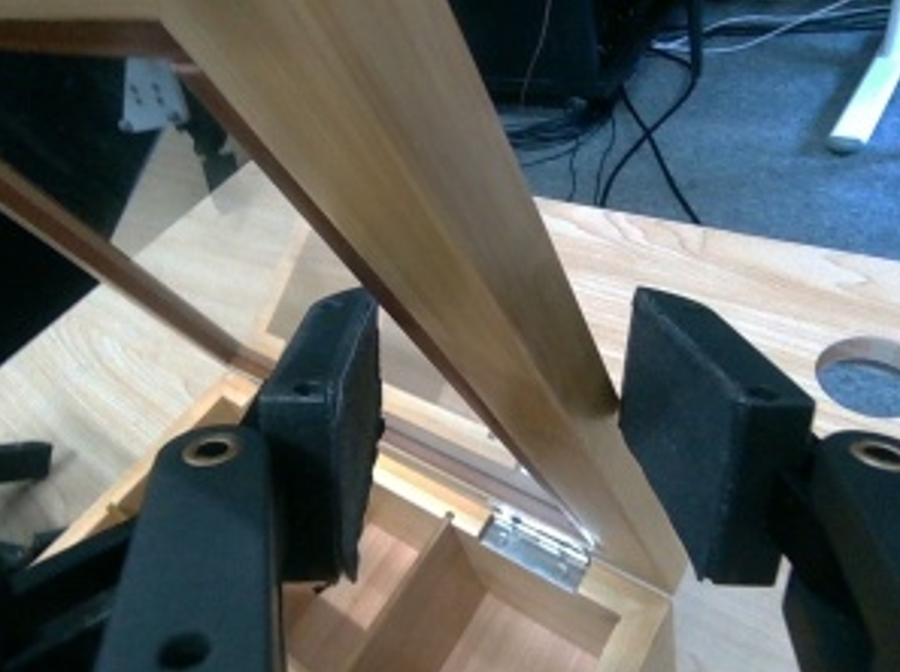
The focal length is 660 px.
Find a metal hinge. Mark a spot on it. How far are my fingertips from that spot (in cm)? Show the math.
Where the fingertips would meet: at (490, 349), depth ≈ 11.2 cm
Metal hinge: at (516, 537), depth ≈ 23.1 cm
Forward = object depth - fingertip depth = 23.1 - 11.2 = 11.9 cm
Right of the fingertips ≈ 1.9 cm
Down from the fingertips ≈ 7.3 cm
Total distance = sqrt(forward^2 + right^2 + down^2) = sqrt(11.9^2 + 1.9^2 + 7.3^2) = 14.1 cm
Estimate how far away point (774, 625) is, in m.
0.26
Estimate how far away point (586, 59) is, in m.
1.45
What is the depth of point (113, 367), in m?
0.48
